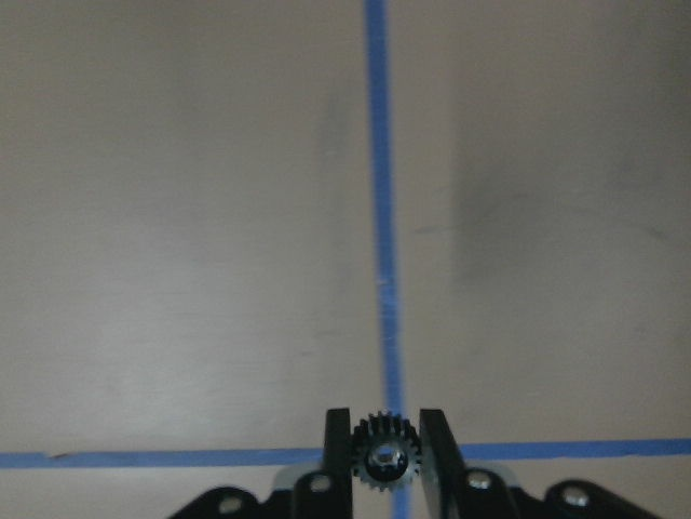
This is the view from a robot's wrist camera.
<question>How far apart are the spot at (547,210) and the spot at (259,129) in real space, point to point (inches)?</question>
<answer>5.6 in.</answer>
<question>Figure out whether the spot at (31,461) or the spot at (526,103) is nearer the camera.</question>
<answer>The spot at (526,103).</answer>
<question>i need the depth for the spot at (471,375)
Give it in inches.</question>
<answer>10.1 in.</answer>
<question>Compute the depth of the spot at (145,476) in camera coordinates. Give it in inches.</question>
<answer>10.8 in.</answer>
<question>i need the depth for the spot at (259,129)
Give it in inches.</question>
<answer>9.2 in.</answer>
<question>the depth at the spot at (547,210) (inches)?</question>
<answer>9.4 in.</answer>
<question>Determine whether the spot at (71,231) is located at a distance greater than 6.6 in from the camera.</question>
<answer>Yes.</answer>
<question>Give an estimate of the distance between the spot at (71,231) and the spot at (526,103). Give it in inches.</question>
<answer>8.9 in.</answer>
